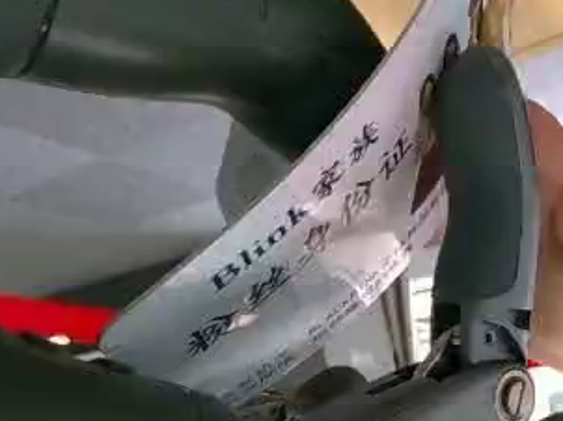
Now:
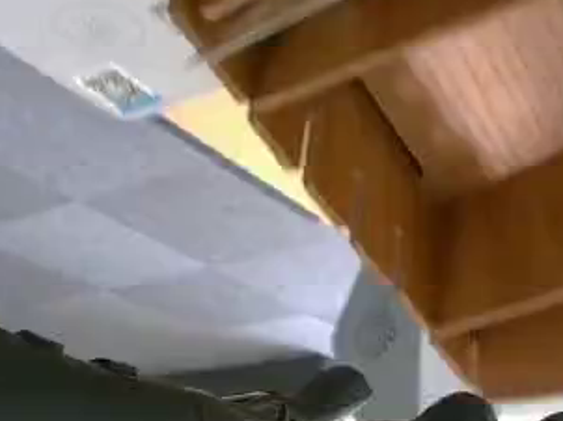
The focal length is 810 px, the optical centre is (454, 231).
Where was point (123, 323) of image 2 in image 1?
[33, 233]
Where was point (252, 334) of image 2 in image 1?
[164, 225]
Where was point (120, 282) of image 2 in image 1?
[16, 188]
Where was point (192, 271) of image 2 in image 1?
[88, 165]
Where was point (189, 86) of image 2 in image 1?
out of view
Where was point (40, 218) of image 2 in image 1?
out of view
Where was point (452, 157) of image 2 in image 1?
out of view
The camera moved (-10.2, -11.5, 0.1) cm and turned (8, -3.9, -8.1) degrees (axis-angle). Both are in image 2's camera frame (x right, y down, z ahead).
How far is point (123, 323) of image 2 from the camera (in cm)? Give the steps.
In image 1: (33, 233)
Lens distortion: small
With the camera's turn undone = (33, 233) rotated by (-8, 3.9, 8.1) degrees = (95, 290)
Shift in y = 290 - 323 = -33 px
Pixels from centre = 290 - 231 = 59 px
Depth = (focal length · move down - pixels from centre · move ahead) / shift = (810 · (-11.5) - 59 · 0.1) / (-33) = (-9315 - 5.9) / (-33) = -9320.9 / (-33) = 282.5 cm
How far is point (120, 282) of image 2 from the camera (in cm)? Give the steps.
In image 1: (16, 188)
Lens distortion: small
With the camera's turn undone = (16, 188) rotated by (-8, 3.9, 8.1) degrees = (88, 245)
Shift in y = 245 - 282 = -37 px
Pixels from centre = 245 - 231 = 14 px
Depth = (focal length · move down - pixels from centre · move ahead) / shift = (810 · (-11.5) - 14 · 0.1) / (-37) = (-9315 - 1.4) / (-37) = -9316.4 / (-37) = 251.8 cm
